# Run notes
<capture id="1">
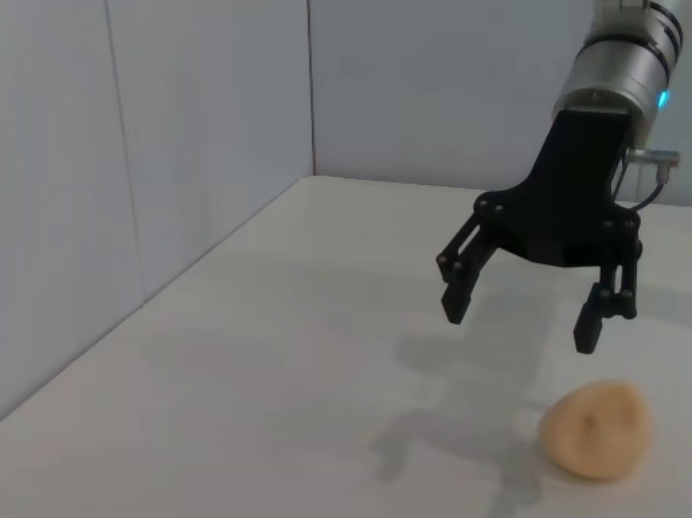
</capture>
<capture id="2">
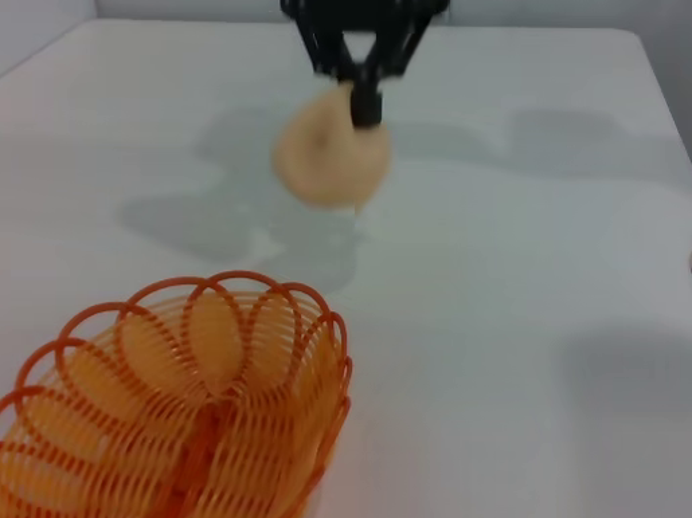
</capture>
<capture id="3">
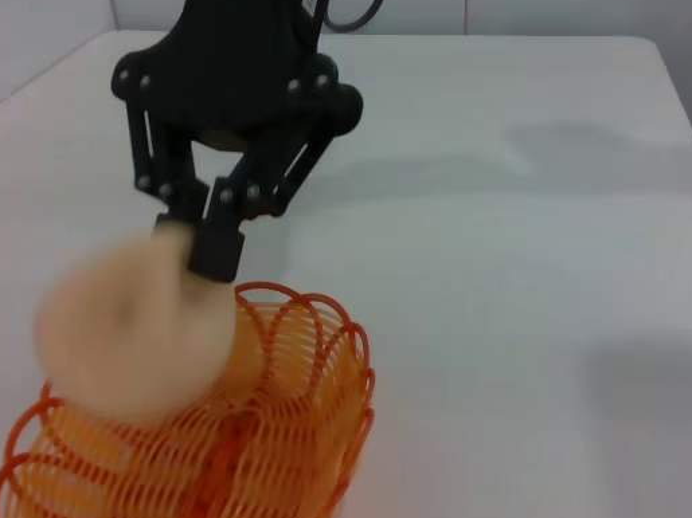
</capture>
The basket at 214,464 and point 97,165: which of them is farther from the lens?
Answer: point 97,165
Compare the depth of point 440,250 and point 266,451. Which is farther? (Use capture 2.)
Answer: point 440,250
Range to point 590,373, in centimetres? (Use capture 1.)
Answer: 59.9
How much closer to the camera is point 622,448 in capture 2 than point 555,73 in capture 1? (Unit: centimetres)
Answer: 53.8
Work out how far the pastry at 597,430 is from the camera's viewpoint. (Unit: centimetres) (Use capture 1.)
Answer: 47.9
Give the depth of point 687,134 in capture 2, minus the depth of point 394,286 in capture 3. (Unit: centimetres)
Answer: 40.1
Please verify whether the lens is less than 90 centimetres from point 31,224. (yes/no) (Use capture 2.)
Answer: Yes
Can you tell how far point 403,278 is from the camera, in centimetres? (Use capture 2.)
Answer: 46.7
